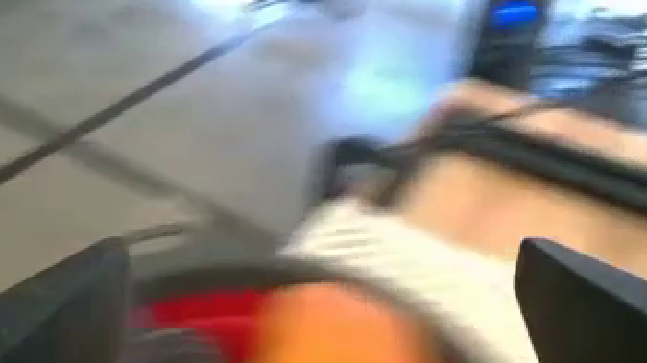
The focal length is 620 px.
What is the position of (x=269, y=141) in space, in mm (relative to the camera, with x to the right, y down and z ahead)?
(-199, -148, 2248)

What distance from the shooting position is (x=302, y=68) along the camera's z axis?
2735 millimetres

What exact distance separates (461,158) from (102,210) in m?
1.408

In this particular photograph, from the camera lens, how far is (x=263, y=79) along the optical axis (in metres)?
2.608

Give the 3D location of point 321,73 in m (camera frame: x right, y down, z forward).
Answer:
(-0.013, -0.470, 2.701)

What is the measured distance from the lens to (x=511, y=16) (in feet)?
7.445

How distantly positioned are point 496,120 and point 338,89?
1.847 m

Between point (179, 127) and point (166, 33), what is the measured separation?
84.2 centimetres

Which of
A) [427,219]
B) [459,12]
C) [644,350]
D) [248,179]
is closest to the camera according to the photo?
[644,350]

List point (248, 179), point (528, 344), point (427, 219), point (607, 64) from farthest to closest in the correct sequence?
1. point (607, 64)
2. point (248, 179)
3. point (427, 219)
4. point (528, 344)

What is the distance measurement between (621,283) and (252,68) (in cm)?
268.2

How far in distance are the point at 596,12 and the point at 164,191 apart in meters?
1.674

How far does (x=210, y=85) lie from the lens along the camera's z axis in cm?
253.8

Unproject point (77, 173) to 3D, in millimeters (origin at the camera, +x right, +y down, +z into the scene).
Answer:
(-809, -26, 1989)

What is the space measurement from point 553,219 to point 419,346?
1.567ft

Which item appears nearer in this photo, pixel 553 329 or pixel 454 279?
pixel 553 329

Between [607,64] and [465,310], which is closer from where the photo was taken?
[465,310]

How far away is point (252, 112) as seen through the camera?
2398 millimetres

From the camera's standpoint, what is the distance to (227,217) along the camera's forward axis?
1.898m

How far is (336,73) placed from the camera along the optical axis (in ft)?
8.893

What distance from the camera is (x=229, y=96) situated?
248.0 cm

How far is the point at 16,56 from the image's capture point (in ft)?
8.516
